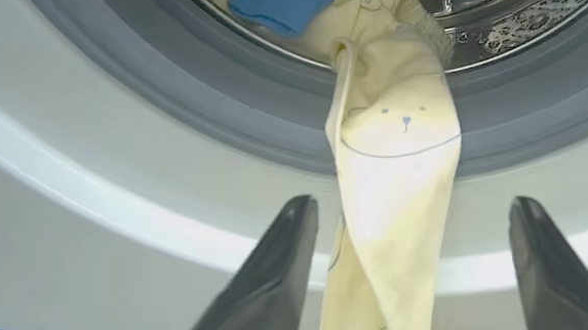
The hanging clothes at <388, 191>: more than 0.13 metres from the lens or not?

yes

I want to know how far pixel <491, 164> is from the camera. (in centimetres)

approx. 24.1 centimetres

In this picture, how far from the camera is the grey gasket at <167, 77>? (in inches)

approx. 9.6 inches

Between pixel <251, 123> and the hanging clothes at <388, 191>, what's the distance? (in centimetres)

approx. 7.5 centimetres

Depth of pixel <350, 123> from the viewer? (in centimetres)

approx. 23.5 centimetres

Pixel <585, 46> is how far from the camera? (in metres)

approx. 0.216 metres

